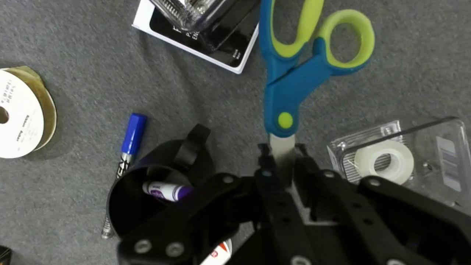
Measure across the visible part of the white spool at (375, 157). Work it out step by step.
Actual size: about 5.4 cm
Opposite edges: (355, 154), (413, 165)
Size in pixels = sqrt((413 - 355)^2 + (165 - 154)^2) = 59 px
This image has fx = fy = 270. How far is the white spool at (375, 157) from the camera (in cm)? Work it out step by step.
Distance from the camera = focal length * actual size / size in pixels = 270 * 5.4 / 59 = 24.7 cm
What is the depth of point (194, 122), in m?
0.30
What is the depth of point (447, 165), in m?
0.28
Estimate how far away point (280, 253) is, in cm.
7.2
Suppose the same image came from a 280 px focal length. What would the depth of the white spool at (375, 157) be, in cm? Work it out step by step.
Distance from the camera = focal length * actual size / size in pixels = 280 * 5.4 / 59 = 25.6 cm
